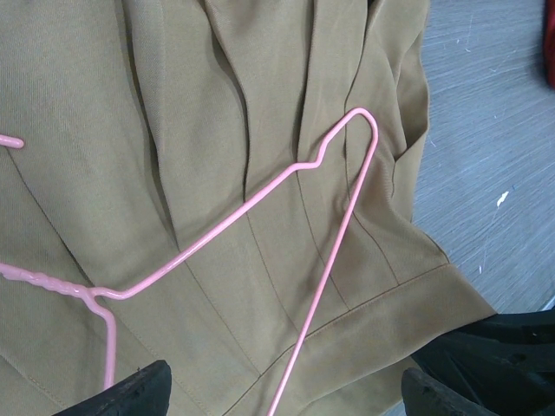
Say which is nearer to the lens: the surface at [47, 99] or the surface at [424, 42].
Looks like the surface at [47, 99].
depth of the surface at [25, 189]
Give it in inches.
About 6.9 in from the camera.
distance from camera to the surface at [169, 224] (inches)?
8.3 in, roughly.
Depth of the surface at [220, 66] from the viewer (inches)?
8.6 in, roughly.
